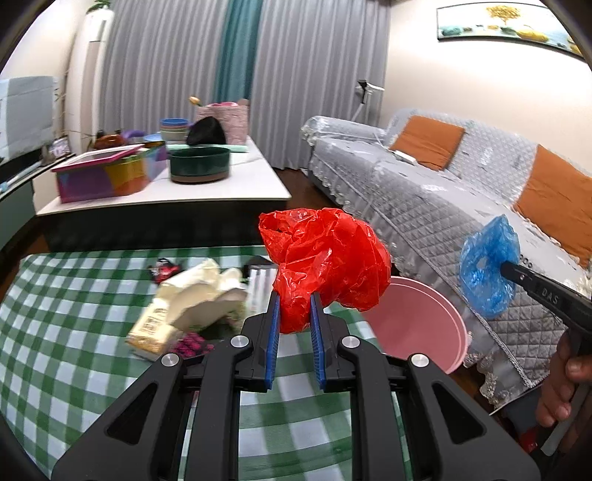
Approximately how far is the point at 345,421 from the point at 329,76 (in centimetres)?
246.9

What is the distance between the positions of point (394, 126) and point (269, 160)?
124.1cm

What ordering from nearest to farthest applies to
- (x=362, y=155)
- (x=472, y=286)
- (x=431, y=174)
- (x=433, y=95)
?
(x=472, y=286) < (x=431, y=174) < (x=362, y=155) < (x=433, y=95)

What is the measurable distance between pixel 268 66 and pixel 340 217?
220.4 cm

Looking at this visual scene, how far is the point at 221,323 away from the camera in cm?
26.9

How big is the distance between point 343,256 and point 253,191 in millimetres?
310

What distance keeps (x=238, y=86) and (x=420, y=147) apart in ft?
5.162

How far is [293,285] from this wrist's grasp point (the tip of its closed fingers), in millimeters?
14

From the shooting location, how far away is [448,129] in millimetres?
1097

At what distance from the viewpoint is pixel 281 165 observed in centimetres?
222.7

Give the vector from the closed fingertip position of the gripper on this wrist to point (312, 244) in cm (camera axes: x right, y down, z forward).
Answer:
(1.1, -3.2, 2.3)

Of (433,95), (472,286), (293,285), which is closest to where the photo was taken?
(293,285)

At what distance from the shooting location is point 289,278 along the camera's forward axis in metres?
0.124

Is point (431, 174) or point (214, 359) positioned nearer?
point (214, 359)

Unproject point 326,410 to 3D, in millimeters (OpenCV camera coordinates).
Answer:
(32, 174, 186)

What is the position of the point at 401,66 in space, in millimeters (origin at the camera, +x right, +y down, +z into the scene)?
(1035, -1726, 1566)

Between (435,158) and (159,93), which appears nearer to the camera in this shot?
(435,158)

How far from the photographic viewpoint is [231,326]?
0.265 metres

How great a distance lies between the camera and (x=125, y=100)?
1364mm

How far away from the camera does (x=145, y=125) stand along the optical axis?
158.0 cm

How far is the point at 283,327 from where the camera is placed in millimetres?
115

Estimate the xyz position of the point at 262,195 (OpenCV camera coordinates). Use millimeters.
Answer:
(-59, -83, 399)

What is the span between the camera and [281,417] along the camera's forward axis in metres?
0.175

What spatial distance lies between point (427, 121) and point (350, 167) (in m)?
0.783

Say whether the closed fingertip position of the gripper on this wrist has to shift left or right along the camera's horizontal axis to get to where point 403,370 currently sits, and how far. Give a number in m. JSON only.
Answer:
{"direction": "right", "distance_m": 0.038}

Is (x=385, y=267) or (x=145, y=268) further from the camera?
(x=145, y=268)

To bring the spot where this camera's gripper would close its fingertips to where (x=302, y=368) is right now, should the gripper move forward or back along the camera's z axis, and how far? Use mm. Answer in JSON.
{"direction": "forward", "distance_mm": 99}
